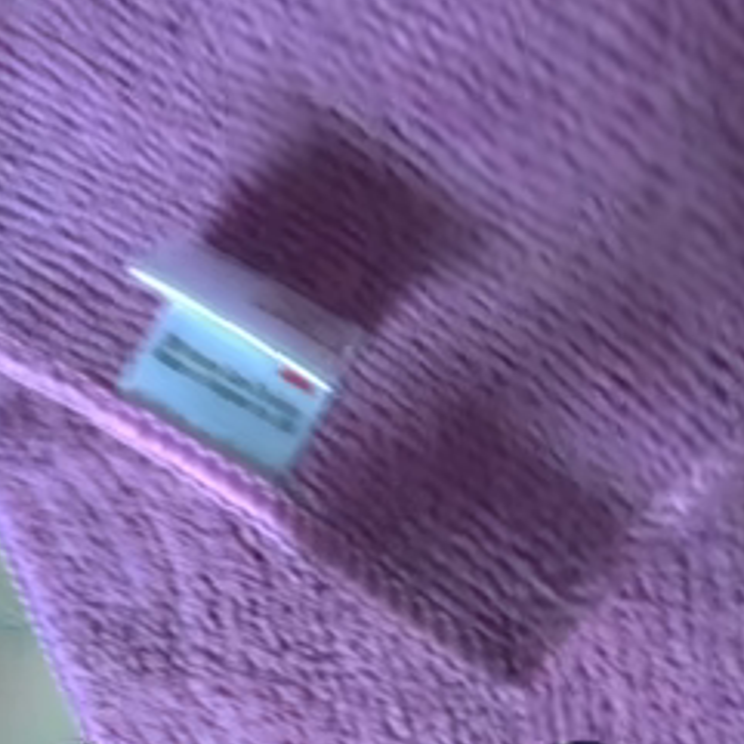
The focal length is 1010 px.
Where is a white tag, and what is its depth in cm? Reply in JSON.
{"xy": [242, 359], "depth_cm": 11.0}
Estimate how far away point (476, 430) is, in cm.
11.2
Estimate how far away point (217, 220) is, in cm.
11.0
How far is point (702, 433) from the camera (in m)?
0.104
